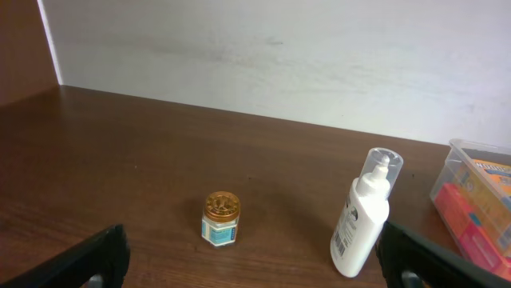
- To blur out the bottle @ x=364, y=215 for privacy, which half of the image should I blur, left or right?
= right
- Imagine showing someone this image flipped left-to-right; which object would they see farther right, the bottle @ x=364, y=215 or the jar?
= the jar
